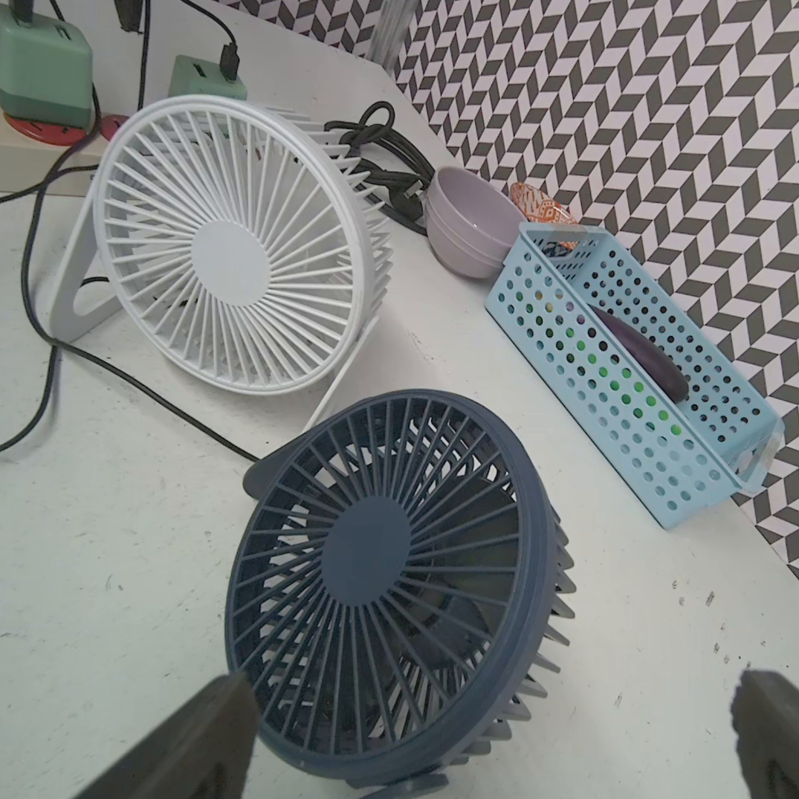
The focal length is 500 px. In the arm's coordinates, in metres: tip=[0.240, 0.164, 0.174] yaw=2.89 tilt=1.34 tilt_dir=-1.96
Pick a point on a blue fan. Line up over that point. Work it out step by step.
Blue fan: at (395, 554)
Where the gripper would land: (339, 780)
Gap right in the image ≈ 0.003 m
Gap up in the image ≈ 0.058 m
Image right, in the arm's axes = (cos(yaw), sin(yaw)) = (cos(2.89), sin(2.89)) = (-0.969, 0.249)
Image up, in the arm's axes = (-sin(yaw), cos(yaw)) = (-0.249, -0.969)
Move = gap right * image right + gap up * image up = 0.003 * (-0.969, 0.249) + 0.058 * (-0.249, -0.969) = (-0.017, -0.055) m
Target = tip + move = (0.240, 0.164) + (-0.017, -0.055) = (0.223, 0.109) m
Distance to move = sqrt((-0.017)^2 + (-0.055)^2) = 0.058 m
Lined up already (within 0.02 m)? 0.058 >= 0.02, so no
